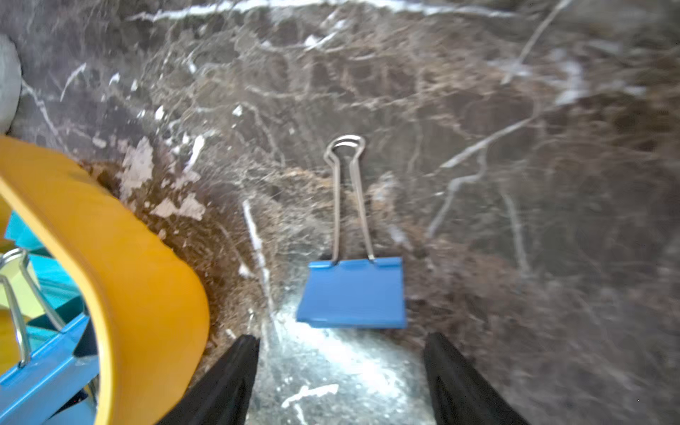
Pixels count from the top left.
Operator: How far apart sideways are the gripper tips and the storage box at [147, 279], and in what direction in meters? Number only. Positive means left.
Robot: 0.098
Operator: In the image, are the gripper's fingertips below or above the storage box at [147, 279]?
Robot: below
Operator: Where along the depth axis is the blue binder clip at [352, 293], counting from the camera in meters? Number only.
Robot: 0.116
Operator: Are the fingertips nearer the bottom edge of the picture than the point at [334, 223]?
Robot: yes
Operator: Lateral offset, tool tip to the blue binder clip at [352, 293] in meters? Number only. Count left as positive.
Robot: -0.007
